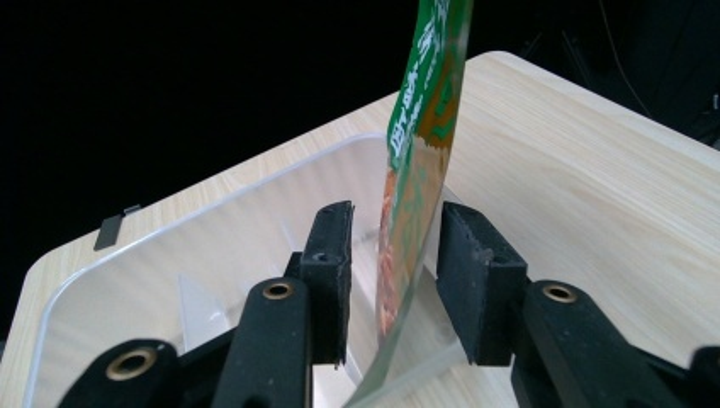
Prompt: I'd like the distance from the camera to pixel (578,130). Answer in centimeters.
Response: Estimated at 34.9cm.

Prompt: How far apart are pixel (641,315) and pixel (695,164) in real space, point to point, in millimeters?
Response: Roughly 155mm.

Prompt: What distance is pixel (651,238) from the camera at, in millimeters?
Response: 260mm or so.

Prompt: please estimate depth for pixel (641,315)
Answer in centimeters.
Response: That's 22.8cm.

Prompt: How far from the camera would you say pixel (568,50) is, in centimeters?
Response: Maybe 118.7cm.

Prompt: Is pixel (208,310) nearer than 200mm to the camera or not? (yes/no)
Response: No.

